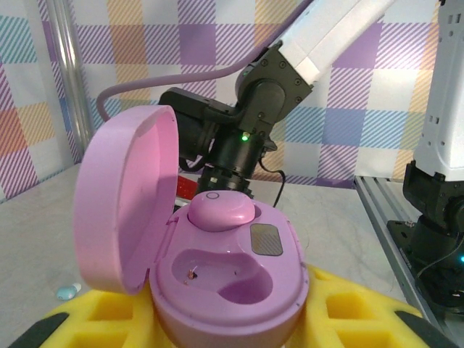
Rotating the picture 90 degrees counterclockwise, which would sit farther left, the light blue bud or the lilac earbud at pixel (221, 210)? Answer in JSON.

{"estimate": "the lilac earbud"}

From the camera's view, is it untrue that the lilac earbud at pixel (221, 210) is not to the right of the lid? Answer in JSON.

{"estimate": "yes"}

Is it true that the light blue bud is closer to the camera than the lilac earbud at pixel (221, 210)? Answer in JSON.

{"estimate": "no"}

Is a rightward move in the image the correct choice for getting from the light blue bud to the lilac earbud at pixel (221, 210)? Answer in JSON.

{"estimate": "yes"}

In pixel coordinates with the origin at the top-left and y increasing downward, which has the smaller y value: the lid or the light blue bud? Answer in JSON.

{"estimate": "the lid"}

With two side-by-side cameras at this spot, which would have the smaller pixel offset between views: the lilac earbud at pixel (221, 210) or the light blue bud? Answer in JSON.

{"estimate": "the light blue bud"}

